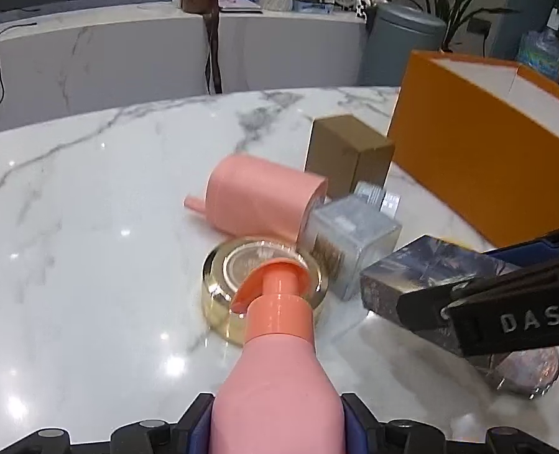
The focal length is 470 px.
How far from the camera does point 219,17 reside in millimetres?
1317

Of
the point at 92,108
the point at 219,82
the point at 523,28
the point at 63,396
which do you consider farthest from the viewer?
the point at 523,28

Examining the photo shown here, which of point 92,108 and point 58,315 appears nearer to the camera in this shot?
point 58,315

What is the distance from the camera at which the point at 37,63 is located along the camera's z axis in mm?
1142

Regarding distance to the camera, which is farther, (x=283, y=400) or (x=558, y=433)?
(x=558, y=433)

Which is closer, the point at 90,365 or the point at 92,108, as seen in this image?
the point at 90,365

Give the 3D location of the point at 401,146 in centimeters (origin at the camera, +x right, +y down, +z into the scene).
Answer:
(12.0, -8.2, 44.4)

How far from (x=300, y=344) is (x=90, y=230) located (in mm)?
232

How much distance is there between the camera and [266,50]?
4.765ft

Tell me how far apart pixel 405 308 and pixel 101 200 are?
260 mm

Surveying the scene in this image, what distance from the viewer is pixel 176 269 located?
30.1cm

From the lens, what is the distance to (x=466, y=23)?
6.739ft

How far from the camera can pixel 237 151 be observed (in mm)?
435

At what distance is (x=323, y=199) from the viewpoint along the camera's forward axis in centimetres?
31.3

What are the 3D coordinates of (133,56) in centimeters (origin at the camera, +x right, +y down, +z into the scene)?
(-42.6, -51.8, 127.3)

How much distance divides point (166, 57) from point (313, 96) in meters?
0.908

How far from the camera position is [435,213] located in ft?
1.310

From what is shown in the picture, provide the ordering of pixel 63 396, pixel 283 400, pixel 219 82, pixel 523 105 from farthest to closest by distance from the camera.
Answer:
pixel 219 82 → pixel 523 105 → pixel 63 396 → pixel 283 400

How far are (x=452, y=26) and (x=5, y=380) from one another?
6.530 ft

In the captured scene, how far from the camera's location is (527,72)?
1.623 feet

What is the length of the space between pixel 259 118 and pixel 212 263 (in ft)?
0.888

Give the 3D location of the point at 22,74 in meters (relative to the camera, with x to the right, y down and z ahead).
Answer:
(-0.726, -0.462, 1.133)

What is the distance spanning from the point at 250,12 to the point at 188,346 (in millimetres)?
1364
